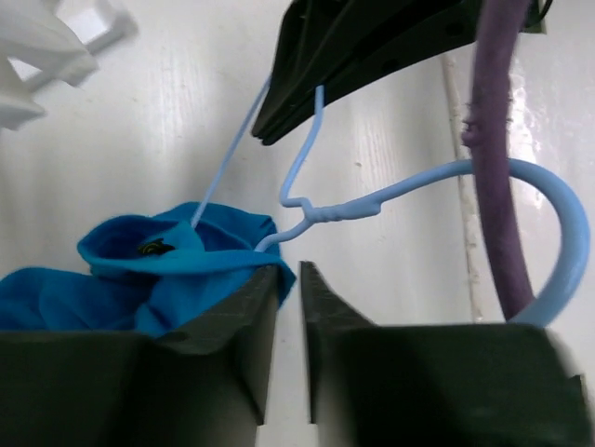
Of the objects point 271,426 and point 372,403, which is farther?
point 271,426

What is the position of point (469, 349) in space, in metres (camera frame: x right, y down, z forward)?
(0.015, 0.011, 0.032)

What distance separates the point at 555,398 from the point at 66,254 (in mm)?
426

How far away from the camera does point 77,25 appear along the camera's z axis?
359 mm

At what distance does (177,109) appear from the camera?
38.6cm

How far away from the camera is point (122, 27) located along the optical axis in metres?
0.374

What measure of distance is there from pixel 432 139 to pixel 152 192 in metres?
0.316

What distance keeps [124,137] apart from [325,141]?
21.4 centimetres

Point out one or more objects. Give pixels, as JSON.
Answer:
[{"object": "t-shirt", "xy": [140, 280]}, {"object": "purple cable", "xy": [493, 140]}]

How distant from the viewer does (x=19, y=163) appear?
366 millimetres

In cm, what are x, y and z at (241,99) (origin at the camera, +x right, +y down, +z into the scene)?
(-6.4, -14.0, 39.4)

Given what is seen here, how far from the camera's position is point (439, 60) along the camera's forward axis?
1.381ft

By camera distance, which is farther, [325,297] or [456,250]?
[456,250]

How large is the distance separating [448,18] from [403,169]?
260mm

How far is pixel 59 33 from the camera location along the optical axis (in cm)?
13.7

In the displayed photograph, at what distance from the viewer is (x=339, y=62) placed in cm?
18.1

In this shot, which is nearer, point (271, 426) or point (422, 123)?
point (271, 426)

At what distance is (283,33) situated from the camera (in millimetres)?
208
